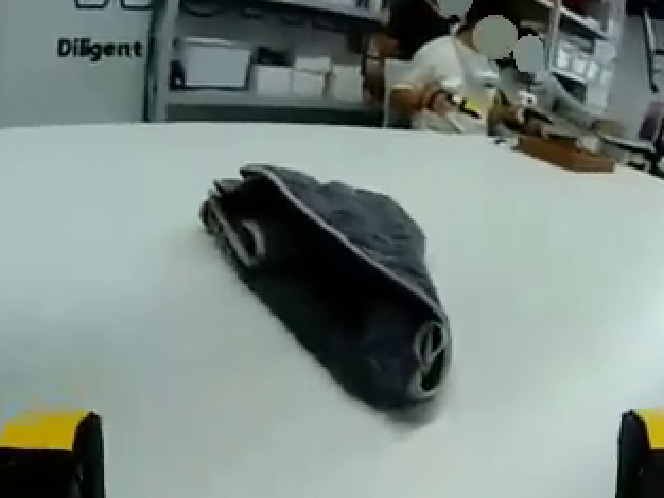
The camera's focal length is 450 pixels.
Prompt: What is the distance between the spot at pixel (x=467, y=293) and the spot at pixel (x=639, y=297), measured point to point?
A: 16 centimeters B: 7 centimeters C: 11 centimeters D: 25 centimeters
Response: D: 25 centimeters

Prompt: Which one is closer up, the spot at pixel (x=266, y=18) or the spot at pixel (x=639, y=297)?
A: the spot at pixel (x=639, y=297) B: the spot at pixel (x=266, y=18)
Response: A: the spot at pixel (x=639, y=297)

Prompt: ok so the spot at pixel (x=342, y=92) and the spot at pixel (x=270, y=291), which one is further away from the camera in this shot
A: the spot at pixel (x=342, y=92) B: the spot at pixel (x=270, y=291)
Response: A: the spot at pixel (x=342, y=92)

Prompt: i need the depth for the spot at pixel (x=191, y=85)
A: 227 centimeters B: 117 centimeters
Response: A: 227 centimeters

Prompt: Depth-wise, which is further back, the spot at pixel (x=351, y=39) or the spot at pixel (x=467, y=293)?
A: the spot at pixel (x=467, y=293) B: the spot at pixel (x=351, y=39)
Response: B: the spot at pixel (x=351, y=39)

